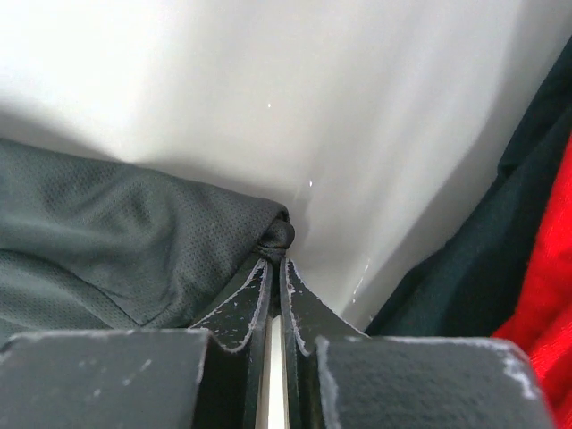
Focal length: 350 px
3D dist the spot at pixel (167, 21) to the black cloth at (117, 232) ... 8.2 centimeters
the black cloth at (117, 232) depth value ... 13.7 centimeters
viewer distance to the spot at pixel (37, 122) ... 13.8 centimeters
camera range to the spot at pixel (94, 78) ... 13.3 centimeters
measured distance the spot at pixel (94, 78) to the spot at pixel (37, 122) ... 3.0 centimeters
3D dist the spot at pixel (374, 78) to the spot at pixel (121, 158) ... 10.4 centimeters
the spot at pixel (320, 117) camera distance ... 13.6 centimeters
